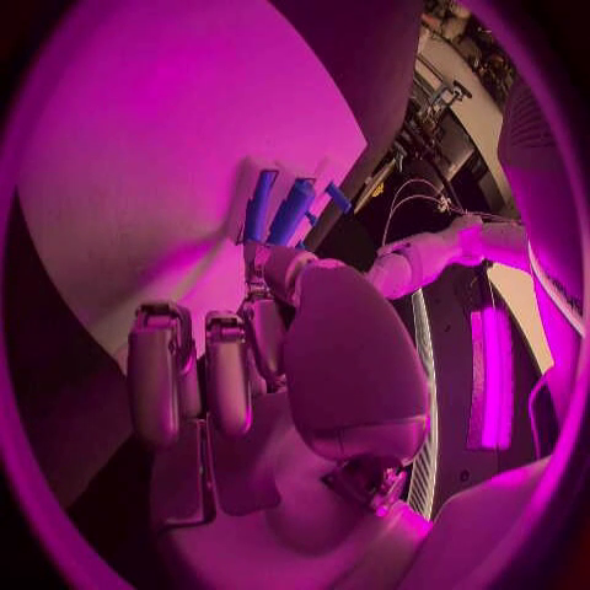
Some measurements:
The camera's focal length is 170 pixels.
which is deeper the spot at <229, 210> or the blue bars near <293, 210> I think the blue bars near <293, 210>.
Report the depth value at the spot at <349, 132>. Give it in centimeters. Roughly 16.4 cm.
Which object, the spot at <214, 266> or the spot at <272, 165>, has more distance to the camera? The spot at <214, 266> lies farther out.
